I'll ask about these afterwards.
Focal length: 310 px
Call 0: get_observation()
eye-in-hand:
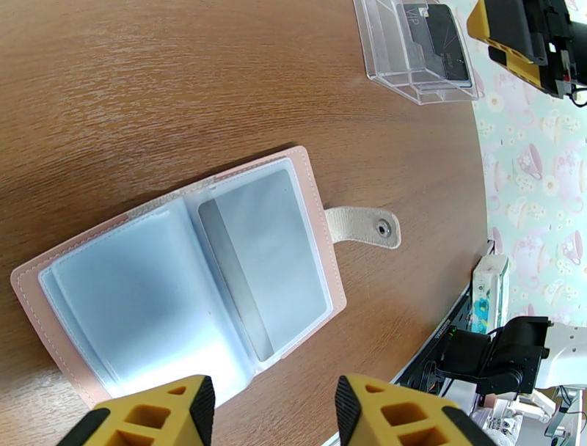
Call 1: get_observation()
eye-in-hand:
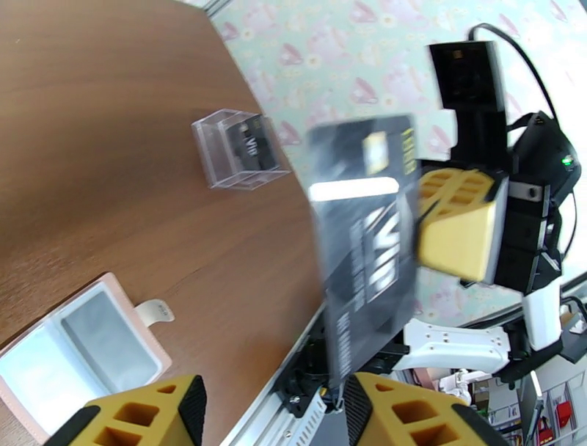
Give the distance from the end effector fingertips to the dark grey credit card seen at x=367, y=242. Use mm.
51

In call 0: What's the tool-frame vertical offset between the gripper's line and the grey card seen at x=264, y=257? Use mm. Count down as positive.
-5

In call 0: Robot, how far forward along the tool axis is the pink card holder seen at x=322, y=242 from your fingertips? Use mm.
97

